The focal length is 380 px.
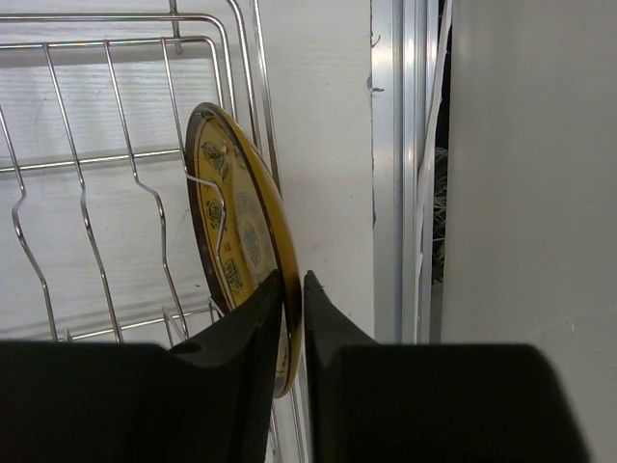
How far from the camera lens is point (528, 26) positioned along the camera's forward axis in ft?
0.864

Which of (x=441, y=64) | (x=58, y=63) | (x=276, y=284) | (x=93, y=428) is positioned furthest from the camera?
(x=441, y=64)

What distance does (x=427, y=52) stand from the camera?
1.044 feet

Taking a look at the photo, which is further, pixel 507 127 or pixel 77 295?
pixel 507 127

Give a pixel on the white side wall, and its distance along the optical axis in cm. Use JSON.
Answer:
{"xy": [530, 174], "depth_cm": 27.4}

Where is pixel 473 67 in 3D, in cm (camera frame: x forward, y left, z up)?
(31.6, -14.0, 14.4)

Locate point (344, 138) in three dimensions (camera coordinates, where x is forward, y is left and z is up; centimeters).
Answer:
(27.9, -2.6, 7.3)

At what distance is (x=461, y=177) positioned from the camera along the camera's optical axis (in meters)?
0.348

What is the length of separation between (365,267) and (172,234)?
0.507ft

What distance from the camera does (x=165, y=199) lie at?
0.256 meters

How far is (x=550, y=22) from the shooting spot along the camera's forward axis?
0.246 meters

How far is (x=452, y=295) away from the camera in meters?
0.382

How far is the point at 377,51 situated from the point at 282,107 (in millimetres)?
84

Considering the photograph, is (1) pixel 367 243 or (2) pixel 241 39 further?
(1) pixel 367 243

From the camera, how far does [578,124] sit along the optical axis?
23.3 centimetres

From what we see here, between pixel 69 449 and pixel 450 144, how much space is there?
1.223 feet

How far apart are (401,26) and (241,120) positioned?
148mm

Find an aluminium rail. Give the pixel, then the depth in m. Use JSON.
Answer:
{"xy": [400, 164], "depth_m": 0.322}

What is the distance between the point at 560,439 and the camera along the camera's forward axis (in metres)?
0.029
